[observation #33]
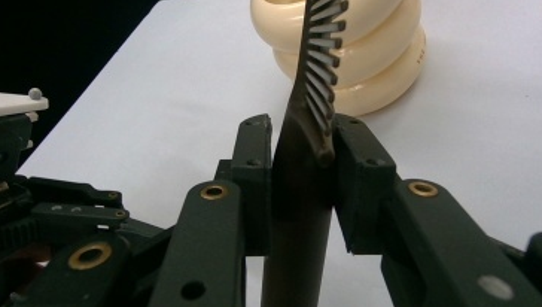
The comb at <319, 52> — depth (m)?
0.087
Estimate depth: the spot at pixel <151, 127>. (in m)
0.365
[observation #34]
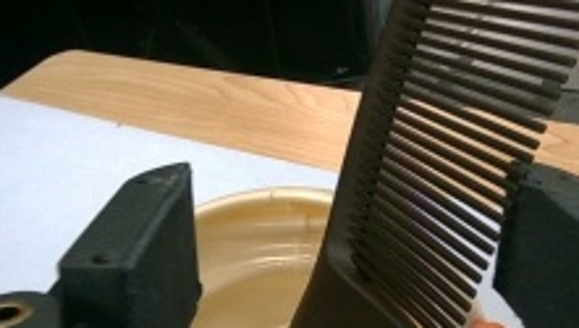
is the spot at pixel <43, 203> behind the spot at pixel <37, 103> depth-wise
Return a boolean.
False
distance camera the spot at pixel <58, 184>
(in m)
0.351
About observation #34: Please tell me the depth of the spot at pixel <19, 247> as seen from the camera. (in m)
0.311
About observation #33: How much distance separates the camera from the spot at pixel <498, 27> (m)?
0.225
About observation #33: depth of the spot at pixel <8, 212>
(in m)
0.163
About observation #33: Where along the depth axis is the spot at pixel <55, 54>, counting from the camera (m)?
0.812
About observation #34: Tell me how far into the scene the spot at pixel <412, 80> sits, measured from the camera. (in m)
0.101
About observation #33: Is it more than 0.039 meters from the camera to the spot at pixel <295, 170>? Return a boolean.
True
